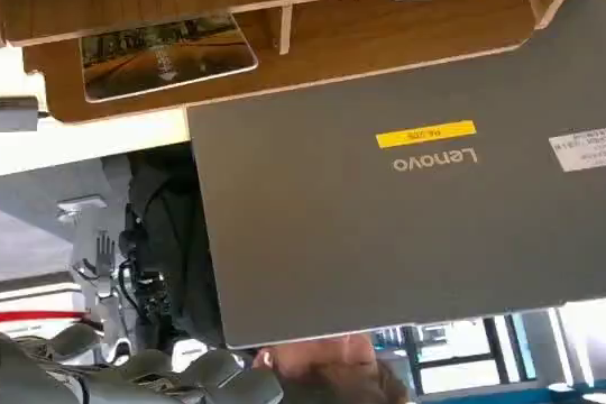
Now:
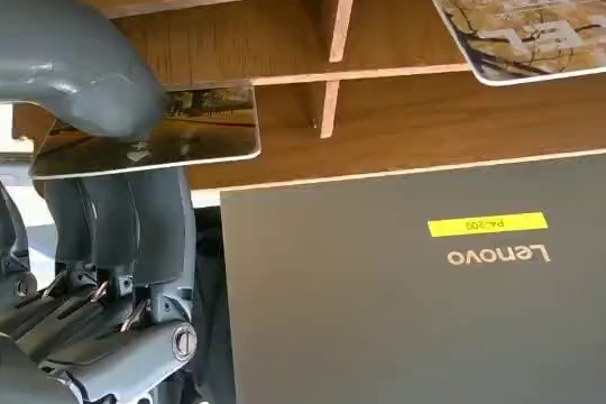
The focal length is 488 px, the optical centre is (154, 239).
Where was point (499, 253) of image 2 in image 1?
[437, 158]
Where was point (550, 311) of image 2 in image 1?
[476, 203]
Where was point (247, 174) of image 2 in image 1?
[230, 88]
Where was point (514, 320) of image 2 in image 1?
[448, 213]
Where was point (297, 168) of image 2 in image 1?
[263, 81]
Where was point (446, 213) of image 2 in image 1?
[389, 126]
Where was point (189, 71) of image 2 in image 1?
[174, 5]
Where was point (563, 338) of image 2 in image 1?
[486, 224]
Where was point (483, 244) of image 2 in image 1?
[423, 151]
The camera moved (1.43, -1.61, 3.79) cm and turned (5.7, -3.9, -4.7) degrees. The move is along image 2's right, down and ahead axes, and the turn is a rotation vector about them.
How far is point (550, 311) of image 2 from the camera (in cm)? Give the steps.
Same point in image 1: (476, 203)
Lens distortion: too large to triangulate
Depth ≈ 28.8 cm
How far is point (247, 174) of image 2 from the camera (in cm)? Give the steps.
Same point in image 1: (230, 88)
Lens distortion: small
With the camera's turn undone = (230, 88) rotated by (-5.7, 3.9, 4.7) degrees = (272, 146)
Shift in y = 146 - 174 = -28 px
Pixels from centre = 146 - 239 = -93 px
Depth = (focal length * move down - pixels from centre * move ahead) / shift = (488 * (-1.61) - (-93) * 3.79) / (-28) = (-785.68 - (-352.47)) / (-28) = -433.21 / (-28) = 15.5 cm
